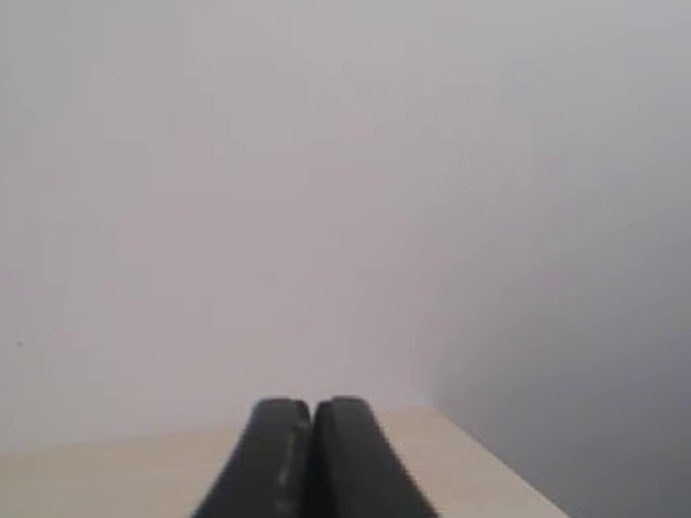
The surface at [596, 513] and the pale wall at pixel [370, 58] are 47.7 cm apart.
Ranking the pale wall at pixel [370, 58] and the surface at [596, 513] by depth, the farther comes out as the surface at [596, 513].
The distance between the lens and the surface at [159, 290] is 70.5 cm.
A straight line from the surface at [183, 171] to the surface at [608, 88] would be 34.8 cm long.
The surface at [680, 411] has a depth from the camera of 91.5 cm.
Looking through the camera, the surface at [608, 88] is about 78.6 cm away.
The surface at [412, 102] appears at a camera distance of 73.0 cm.
